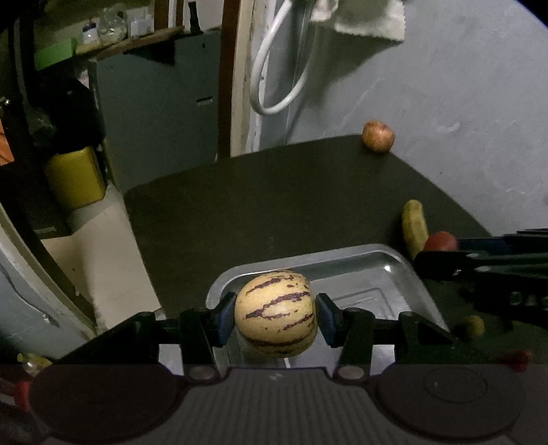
(1) width of the striped yellow melon? Give it in cm. Format: JSON
Solution: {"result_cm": 4.4}
(2) which of the reddish fruit at x=444, y=241 and the metal tray does the camera see from farther away
Format: JSON
Solution: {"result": "metal tray"}
